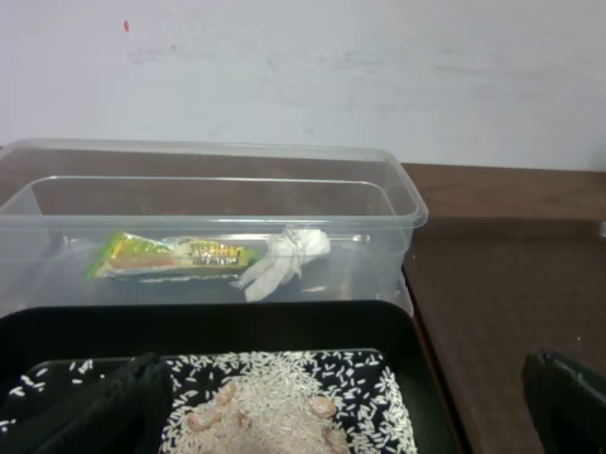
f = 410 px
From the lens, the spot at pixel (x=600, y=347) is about 30.2 centimeters away.
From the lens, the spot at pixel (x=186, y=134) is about 58.4 centimeters away.
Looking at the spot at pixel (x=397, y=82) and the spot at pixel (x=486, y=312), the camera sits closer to the spot at pixel (x=486, y=312).
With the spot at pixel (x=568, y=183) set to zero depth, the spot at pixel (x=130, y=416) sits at -48.6 centimeters.
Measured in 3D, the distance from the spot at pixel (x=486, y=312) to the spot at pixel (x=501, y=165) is 35.6 centimeters.
